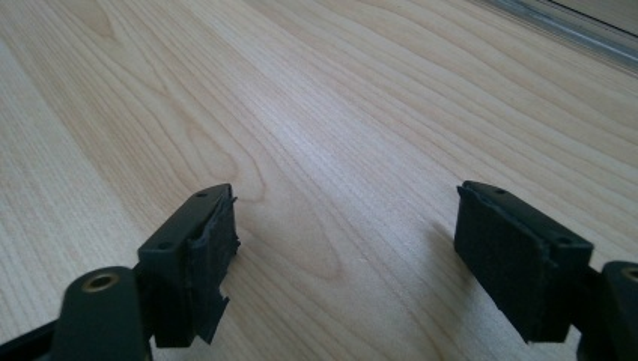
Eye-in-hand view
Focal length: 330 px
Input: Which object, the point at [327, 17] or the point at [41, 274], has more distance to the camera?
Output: The point at [327, 17]
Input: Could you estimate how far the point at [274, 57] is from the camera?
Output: 14.9 centimeters
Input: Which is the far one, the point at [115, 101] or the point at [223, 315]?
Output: The point at [115, 101]
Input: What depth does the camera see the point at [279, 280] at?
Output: 9.9 centimeters
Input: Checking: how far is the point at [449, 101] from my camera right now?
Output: 13.6 centimeters
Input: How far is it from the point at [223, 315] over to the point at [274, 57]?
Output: 11.0 centimeters
